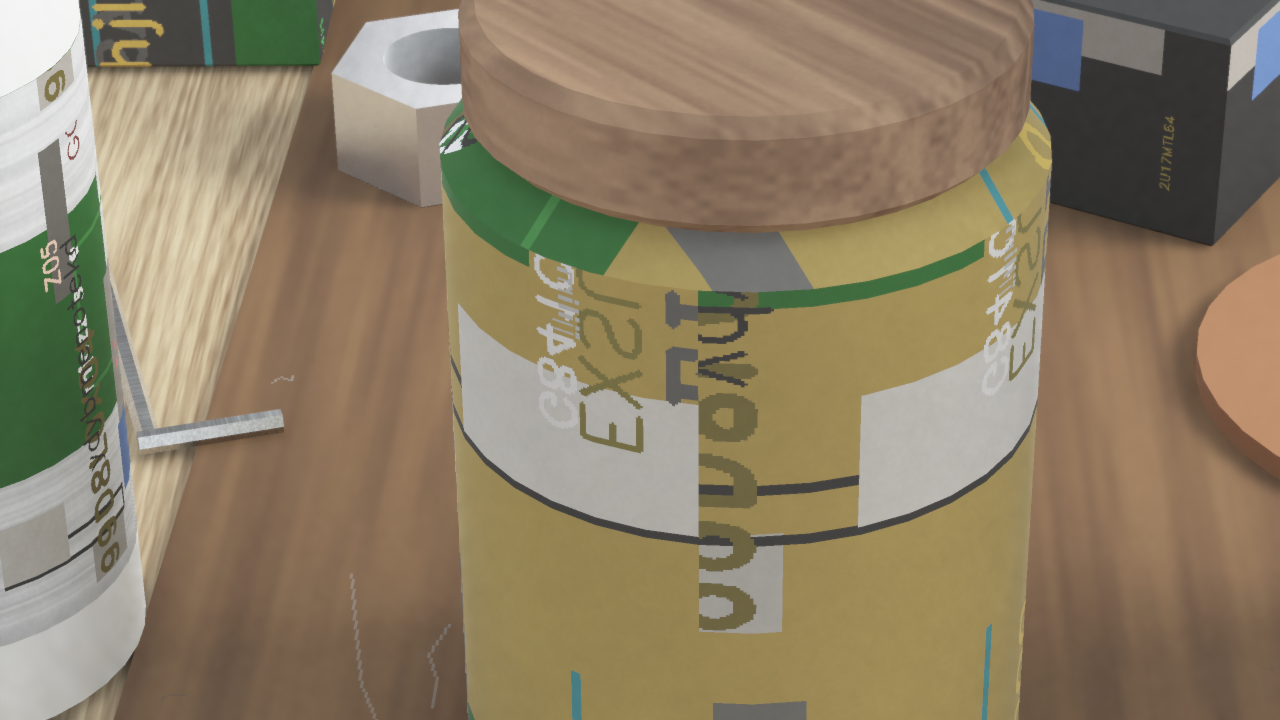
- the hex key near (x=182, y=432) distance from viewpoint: 522 mm.
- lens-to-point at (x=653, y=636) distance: 400 mm.
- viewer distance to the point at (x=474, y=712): 437 mm.
